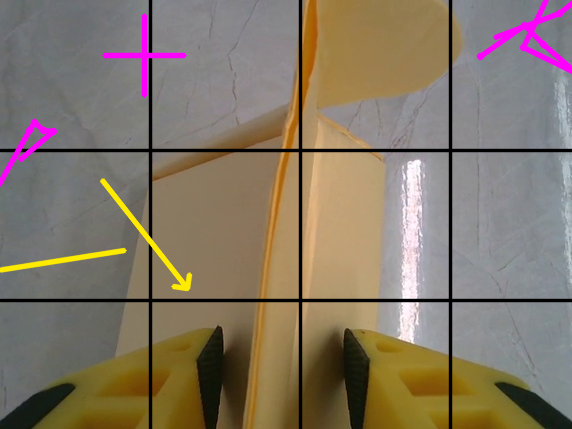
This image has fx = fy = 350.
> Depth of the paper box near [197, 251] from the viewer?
0.114 m
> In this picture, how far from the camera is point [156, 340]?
0.122 m
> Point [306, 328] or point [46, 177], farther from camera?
Point [46, 177]
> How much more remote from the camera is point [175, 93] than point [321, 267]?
0.112 m
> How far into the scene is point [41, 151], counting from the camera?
0.186 m
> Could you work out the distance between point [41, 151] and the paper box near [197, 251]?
0.132 m
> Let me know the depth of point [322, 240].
0.087 m
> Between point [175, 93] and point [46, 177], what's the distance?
0.082 m
